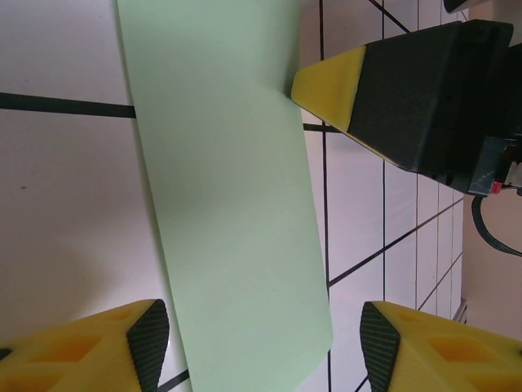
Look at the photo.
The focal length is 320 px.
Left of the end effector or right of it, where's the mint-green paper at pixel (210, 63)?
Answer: Left.
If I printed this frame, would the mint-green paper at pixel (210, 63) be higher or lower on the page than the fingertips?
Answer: Higher.
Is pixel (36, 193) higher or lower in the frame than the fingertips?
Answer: Higher.
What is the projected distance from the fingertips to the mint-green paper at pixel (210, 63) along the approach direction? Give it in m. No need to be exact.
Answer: 0.07 meters.
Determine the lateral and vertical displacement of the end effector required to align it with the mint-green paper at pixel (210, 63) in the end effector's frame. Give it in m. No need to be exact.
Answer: Left 0.02 meters; up 0.06 meters.
